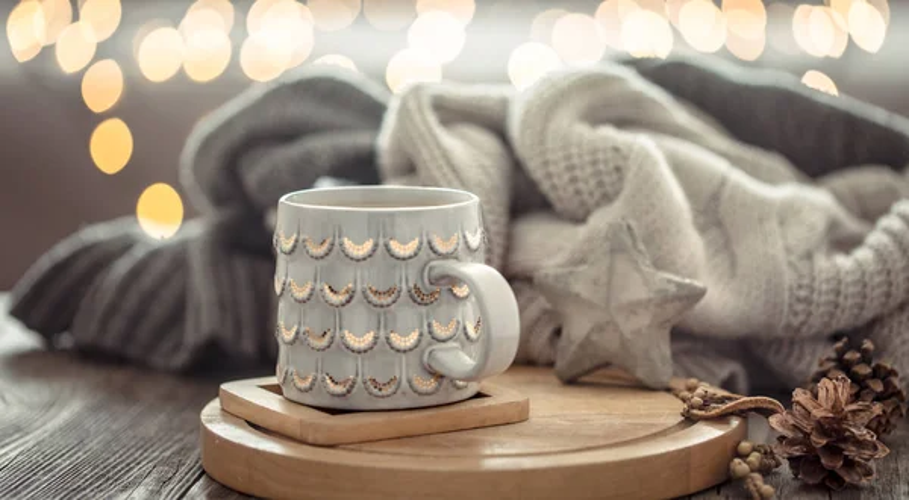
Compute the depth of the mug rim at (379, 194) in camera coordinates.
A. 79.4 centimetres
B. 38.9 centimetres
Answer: A. 79.4 centimetres
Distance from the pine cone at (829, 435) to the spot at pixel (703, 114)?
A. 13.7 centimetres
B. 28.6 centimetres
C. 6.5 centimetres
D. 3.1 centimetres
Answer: B. 28.6 centimetres
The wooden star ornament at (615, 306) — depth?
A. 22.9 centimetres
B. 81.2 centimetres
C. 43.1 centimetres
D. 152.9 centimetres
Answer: B. 81.2 centimetres
